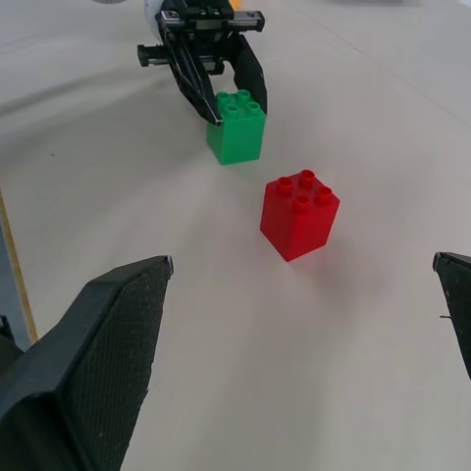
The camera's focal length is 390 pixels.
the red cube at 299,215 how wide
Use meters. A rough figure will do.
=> 0.05 m
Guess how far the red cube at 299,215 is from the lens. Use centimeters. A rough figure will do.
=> 21 cm
